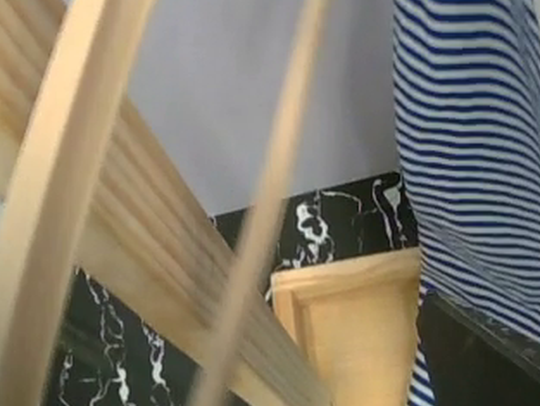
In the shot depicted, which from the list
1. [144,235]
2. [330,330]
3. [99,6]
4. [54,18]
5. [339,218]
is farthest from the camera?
[339,218]

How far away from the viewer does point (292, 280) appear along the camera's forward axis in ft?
1.75

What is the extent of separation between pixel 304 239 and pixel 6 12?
49.5cm

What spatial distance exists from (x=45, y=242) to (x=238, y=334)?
158 millimetres

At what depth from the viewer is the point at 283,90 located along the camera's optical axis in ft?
1.58

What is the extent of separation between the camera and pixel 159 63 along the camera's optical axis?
0.44 meters

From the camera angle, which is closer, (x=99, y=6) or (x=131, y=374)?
(x=99, y=6)

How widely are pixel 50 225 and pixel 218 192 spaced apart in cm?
50.2

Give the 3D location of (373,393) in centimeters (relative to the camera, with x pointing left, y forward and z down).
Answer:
(-8.0, 52.5, 14.8)

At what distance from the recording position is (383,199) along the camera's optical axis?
605mm

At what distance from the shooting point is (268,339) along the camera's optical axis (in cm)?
31.0

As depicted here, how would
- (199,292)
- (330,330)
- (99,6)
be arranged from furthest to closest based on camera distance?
(330,330) > (199,292) > (99,6)

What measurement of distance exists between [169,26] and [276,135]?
0.493 feet

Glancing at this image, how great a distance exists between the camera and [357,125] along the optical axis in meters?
0.55

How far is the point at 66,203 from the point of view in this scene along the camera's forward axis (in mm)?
105

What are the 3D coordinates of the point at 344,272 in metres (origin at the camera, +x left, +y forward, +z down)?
(-0.058, 0.531, 0.054)

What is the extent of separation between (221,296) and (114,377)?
389 mm

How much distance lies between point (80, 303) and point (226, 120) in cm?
24.4

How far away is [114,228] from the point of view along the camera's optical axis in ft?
0.52

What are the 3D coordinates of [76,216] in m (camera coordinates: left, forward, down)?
(0.031, 0.107, 0.002)

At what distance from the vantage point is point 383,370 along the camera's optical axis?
53.0 centimetres

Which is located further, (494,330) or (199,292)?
(199,292)

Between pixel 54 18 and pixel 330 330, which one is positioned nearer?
pixel 54 18
